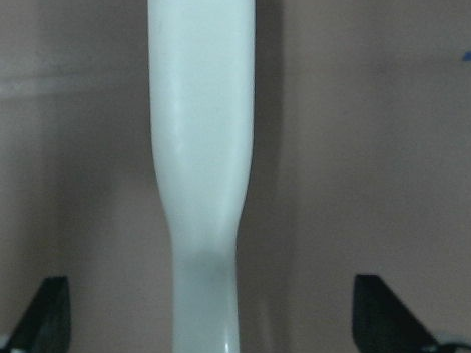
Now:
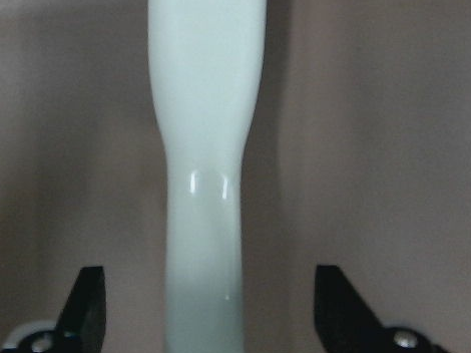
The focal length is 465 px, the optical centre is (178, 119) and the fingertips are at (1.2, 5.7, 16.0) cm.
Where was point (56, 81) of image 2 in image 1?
[72, 149]
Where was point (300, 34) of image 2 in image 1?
[290, 99]
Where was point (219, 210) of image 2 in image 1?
[218, 281]
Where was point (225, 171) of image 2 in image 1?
[222, 247]
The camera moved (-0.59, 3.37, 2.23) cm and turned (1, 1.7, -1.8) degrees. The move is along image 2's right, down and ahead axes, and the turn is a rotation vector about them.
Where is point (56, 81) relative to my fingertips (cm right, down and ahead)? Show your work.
In image 1: (72, 149)
Lens distortion: small
Without the rotation = (72, 149) rotated by (-1, -1.7, 1.8) degrees = (56, 154)
Shift in y = 154 − 81 = 73 px
Pixels from centre = 154 − 119 = 35 px
Depth = (focal length × move down − pixels from centre × move ahead) / shift = (465 × 3.37 − 35 × 2.23) / 73 = (1567.05 − 78.05) / 73 = 1489 / 73 = 20.4 cm
Right of the camera = (x − centre x) × depth / focal length = (56 − 178) × 20.4 / 465 = -5.4 cm
Down from the camera = (y − centre y) × depth / focal length = (81 − 119) × 20.4 / 465 = -1.7 cm
Offset = (right, down, depth) − fingertips = (-5.4, -1.7, 20.4) − (1.2, 5.7, 16.0) = (-6.6, -7.4, 4.4) cm
Would closing now pinch that exact spot? no
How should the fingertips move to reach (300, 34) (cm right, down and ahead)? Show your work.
In image 1: (290, 99)
Lens distortion: small
Without the rotation = (290, 99) rotated by (-1, -1.7, 1.8) degrees = (276, 111)
Shift in y = 111 − 34 = 77 px
Pixels from centre = 111 − 119 = -8 px
Depth = (focal length × move down − pixels from centre × move ahead) / shift = (465 × 3.37 − (-8) × 2.23) / 77 = (1567.05 − (-17.84)) / 77 = 1584.89 / 77 = 20.6 cm
Right of the camera = (x − centre x) × depth / focal length = (300 − 178) × 20.6 / 465 = 5.4 cm
Down from the camera = (y − centre y) × depth / focal length = (34 − 119) × 20.6 / 465 = -3.8 cm
Offset = (right, down, depth) − fingertips = (5.4, -3.8, 20.6) − (1.2, 5.7, 16.0) = (4.2, -9.5, 4.6) cm
Would closing now pinch that exact spot? no
